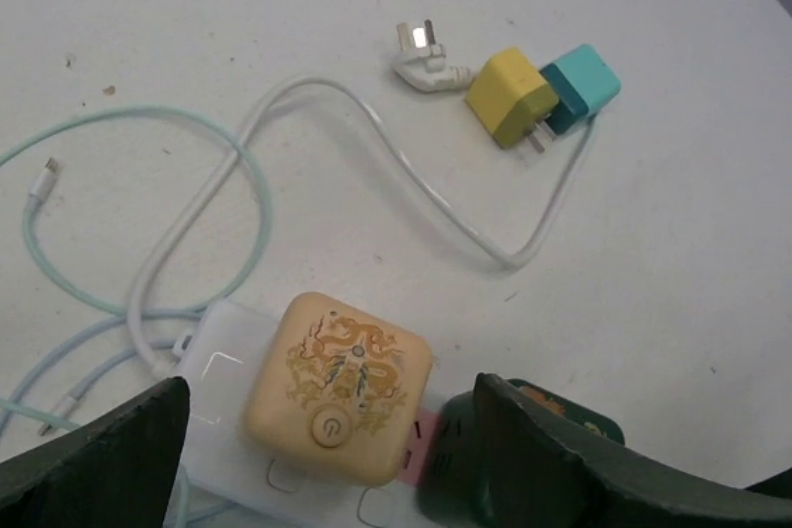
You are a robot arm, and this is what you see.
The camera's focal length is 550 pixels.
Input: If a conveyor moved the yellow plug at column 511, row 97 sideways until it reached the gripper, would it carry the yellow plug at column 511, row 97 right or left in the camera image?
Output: left
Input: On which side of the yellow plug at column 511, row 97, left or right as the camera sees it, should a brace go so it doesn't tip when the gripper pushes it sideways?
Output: right
